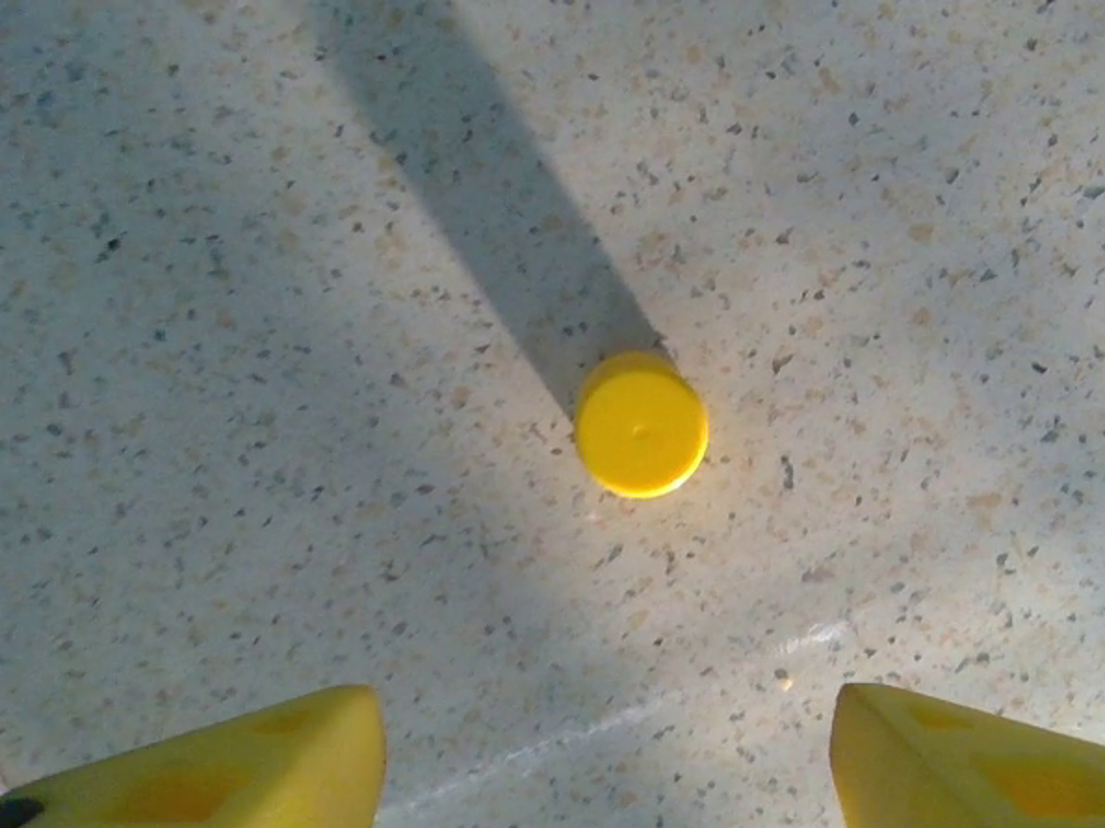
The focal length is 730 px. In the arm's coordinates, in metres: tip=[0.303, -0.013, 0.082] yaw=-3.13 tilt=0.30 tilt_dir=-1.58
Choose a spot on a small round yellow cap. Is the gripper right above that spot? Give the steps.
Small round yellow cap: pixel (641, 424)
Where the gripper would land: (604, 555)
Error right in the picture ≈ 0.007 m
Error up in the picture ≈ 0.033 m
Picture right, in the arm's axes = (cos(yaw), sin(yaw)) = (cos(-3.13), sin(-3.13)) = (-1.000, -0.012)
Picture up, in the arm's axes = (-sin(yaw), cos(yaw)) = (0.012, -1.000)
Move = error right · picture right + error up · picture up = 0.007 · (-1.000, -0.012) + 0.033 · (0.012, -1.000) = (-0.007, -0.033) m
Target = tip + move = (0.303, -0.013) + (-0.007, -0.033) = (0.296, -0.046) m
Length of the move = √((-0.007)² + (-0.033)²) = 0.034 m
Lined up (within 0.02 m)? 0.034 ≥ 0.02, so no
